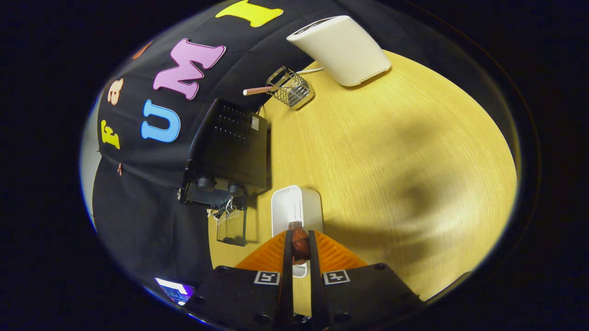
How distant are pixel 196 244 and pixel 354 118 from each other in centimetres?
145.4

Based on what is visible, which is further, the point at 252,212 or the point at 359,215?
the point at 252,212

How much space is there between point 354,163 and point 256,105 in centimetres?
62.9

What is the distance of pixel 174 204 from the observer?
905mm

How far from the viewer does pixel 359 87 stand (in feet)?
0.75

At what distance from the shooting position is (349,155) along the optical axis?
0.22m

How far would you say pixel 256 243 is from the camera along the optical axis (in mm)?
315

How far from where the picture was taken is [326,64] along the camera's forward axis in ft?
0.60

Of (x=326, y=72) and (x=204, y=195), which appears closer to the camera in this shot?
(x=326, y=72)

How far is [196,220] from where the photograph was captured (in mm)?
990

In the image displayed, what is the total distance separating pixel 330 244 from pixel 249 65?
2.373 ft

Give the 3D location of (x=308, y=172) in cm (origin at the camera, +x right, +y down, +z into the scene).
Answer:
(1.7, 0.2, 27.2)

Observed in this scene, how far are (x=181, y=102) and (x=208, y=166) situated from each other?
64.7cm

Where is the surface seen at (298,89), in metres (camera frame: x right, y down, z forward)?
(-0.001, -0.224, 0.309)

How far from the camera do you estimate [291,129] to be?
35.1cm

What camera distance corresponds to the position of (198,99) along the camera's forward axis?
536mm

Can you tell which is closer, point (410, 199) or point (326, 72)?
point (410, 199)

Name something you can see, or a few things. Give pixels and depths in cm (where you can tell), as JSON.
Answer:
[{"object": "white rectangular dish", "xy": [294, 204]}, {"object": "wooden table", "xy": [391, 161], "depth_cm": 16.9}, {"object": "lit screen", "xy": [175, 289]}, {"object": "black toaster oven", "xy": [229, 147], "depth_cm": 29.1}, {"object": "wire basket", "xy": [291, 88]}, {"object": "white appliance", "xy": [343, 48]}]
